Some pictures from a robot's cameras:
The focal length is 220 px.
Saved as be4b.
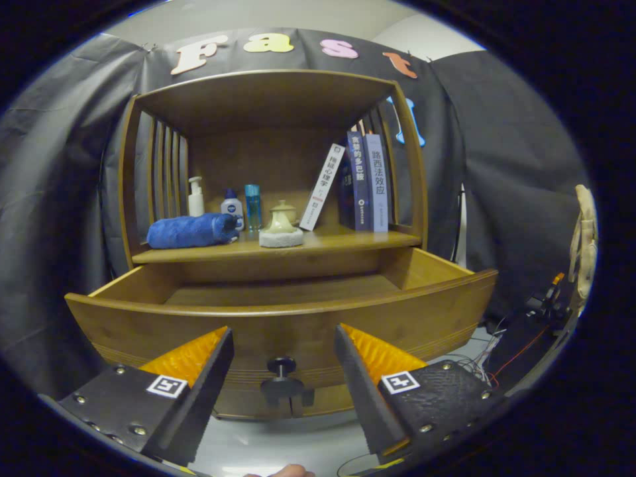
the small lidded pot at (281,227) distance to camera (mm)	345
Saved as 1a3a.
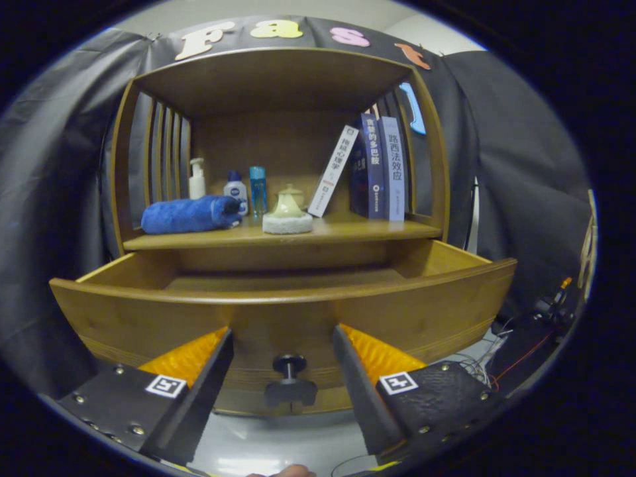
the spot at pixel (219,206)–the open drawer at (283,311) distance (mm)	260
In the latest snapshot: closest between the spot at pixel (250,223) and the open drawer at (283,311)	open drawer at (283,311)
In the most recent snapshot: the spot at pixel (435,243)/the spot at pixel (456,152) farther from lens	spot at pixel (456,152)
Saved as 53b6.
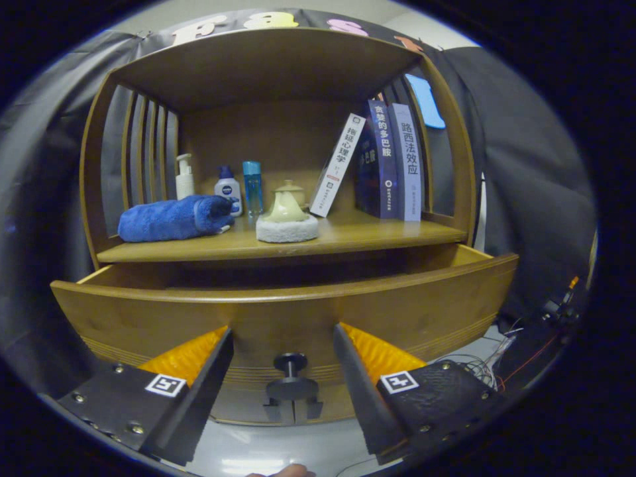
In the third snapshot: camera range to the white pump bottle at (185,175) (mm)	405
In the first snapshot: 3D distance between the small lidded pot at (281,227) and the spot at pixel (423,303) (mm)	246
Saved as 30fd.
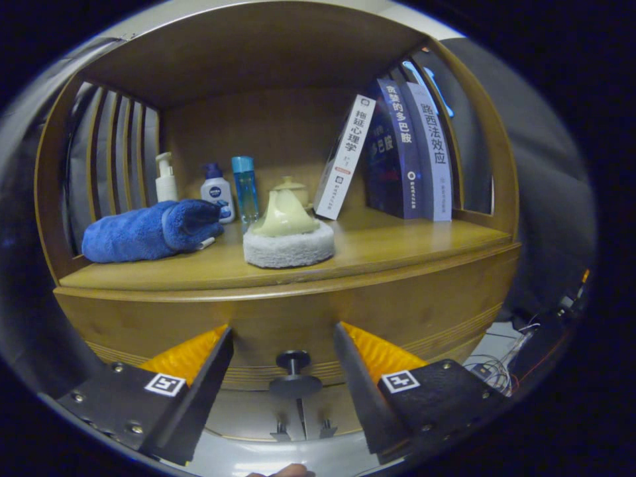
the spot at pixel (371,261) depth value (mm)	156
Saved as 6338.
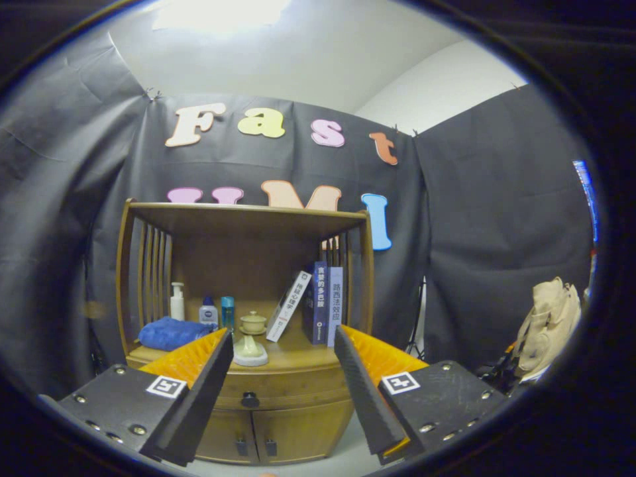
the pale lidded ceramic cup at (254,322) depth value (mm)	576
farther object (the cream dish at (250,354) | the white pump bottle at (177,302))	white pump bottle
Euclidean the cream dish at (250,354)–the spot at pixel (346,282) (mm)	317
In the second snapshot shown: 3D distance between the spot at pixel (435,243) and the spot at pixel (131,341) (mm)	426
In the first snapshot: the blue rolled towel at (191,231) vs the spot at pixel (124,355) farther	blue rolled towel at (191,231)
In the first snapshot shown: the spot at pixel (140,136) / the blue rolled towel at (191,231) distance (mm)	648
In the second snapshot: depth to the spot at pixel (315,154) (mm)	595
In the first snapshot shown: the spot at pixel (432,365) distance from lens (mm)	75
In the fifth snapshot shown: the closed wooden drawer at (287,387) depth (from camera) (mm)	352
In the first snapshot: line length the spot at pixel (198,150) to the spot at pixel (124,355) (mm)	674
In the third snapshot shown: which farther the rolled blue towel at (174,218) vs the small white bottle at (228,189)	small white bottle
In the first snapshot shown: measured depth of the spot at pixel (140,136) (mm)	528
